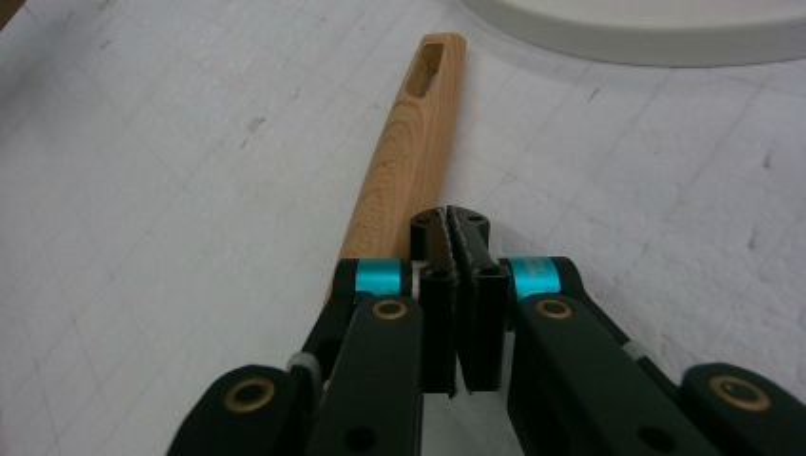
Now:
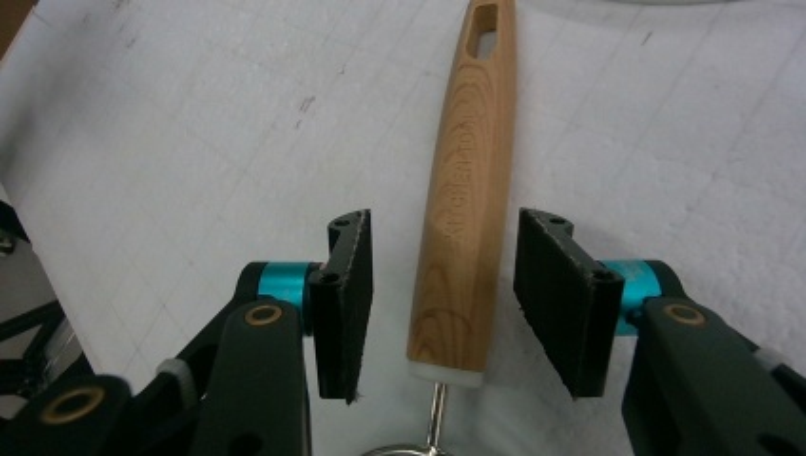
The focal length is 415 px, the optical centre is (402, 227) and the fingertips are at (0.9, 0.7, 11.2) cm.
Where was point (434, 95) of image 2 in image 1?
[377, 130]
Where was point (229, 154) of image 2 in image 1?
[172, 167]
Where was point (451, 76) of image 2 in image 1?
[390, 112]
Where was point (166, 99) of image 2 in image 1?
[125, 104]
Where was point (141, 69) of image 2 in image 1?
[109, 71]
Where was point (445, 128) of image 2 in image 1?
[372, 165]
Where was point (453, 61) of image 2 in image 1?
[395, 97]
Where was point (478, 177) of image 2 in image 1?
[389, 220]
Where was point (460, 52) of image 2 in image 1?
[402, 88]
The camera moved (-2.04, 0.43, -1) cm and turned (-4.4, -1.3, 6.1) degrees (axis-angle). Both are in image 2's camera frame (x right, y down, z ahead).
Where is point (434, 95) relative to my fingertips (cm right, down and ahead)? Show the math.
Same point in image 1: (377, 130)
Lens distortion: small
With the camera's turn undone = (377, 130) rotated by (4.4, 1.3, -6.1) degrees = (374, 99)
Disparity in x = 374 − 434 = -60 px
Pixels from centre = 374 − 402 = -28 px
Depth = (focal length × move right − pixels from centre × move ahead) ÷ disparity = (415 × (-2.04) − (-28) × (-1)) ÷ (-60) = (-846.6 − 28) ÷ (-60) = -874.6 ÷ (-60) = 14.6 cm
Right of the camera = (x − centre x) × depth ÷ focal length = (434 − 402) × 14.6 ÷ 415 = 1.1 cm
Down from the camera = (y − centre y) × depth ÷ focal length = (95 − 227) × 14.6 ÷ 415 = -4.6 cm
Offset = (right, down, depth) − fingertips = (1.1, -4.6, 14.6) − (0.9, 0.7, 11.2) = (0.2, -5.3, 3.4) cm
Between the fingers? no
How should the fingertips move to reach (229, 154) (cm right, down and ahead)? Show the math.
Same point in image 1: (172, 167)
Lens distortion: small
With the camera's turn undone = (172, 167) rotated by (4.4, 1.3, -6.1) degrees = (175, 160)
Disparity in x = 175 − 229 = -54 px
Pixels from centre = 175 − 402 = -227 px
Depth = (focal length × move right − pixels from centre × move ahead) ÷ disparity = (415 × (-2.04) − (-227) × (-1)) ÷ (-54) = (-846.6 − 227) ÷ (-54) = -1073.6 ÷ (-54) = 19.9 cm
Right of the camera = (x − centre x) × depth ÷ focal length = (229 − 402) × 19.9 ÷ 415 = -8.3 cm
Down from the camera = (y − centre y) × depth ÷ focal length = (154 − 227) × 19.9 ÷ 415 = -3.5 cm
Offset = (right, down, depth) − fingertips = (-8.3, -3.5, 19.9) − (0.9, 0.7, 11.2) = (-9.2, -4.2, 8.7) cm
Between the fingers? no
